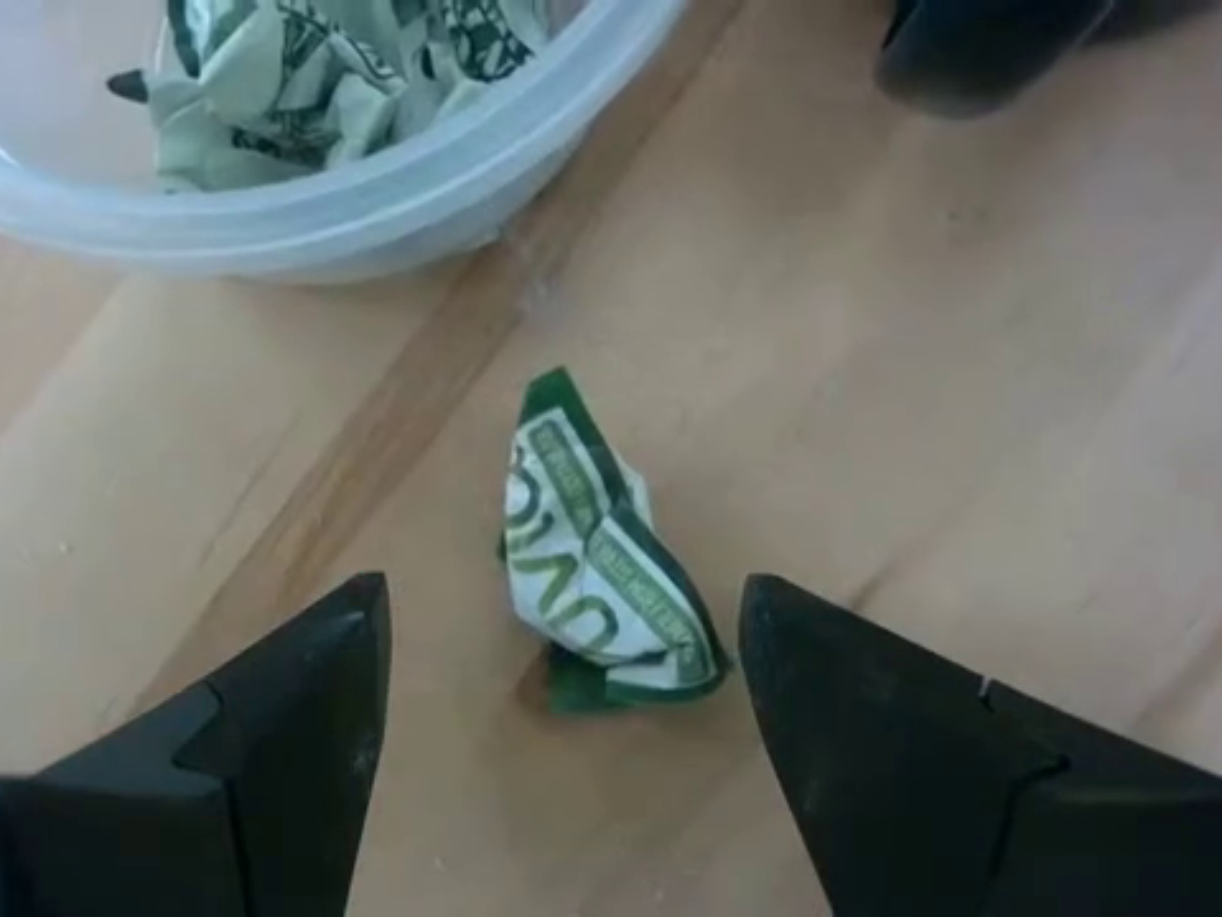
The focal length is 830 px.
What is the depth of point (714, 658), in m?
0.12
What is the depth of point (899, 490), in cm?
12.5
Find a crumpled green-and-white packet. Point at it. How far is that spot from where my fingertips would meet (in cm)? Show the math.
Where the fingertips would meet: pixel (569, 610), depth ≈ 11.0 cm
Crumpled green-and-white packet: pixel (602, 574), depth ≈ 11.9 cm
Forward = object depth - fingertip depth = 11.9 - 11.0 = 0.9 cm
Right of the fingertips ≈ 0.6 cm
Down from the fingertips ≈ -0.3 cm
Distance = √(forward² + right² + down²) = √(0.9² + 0.6² + (-0.3)²) = 1.1 cm
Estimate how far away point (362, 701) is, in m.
0.09
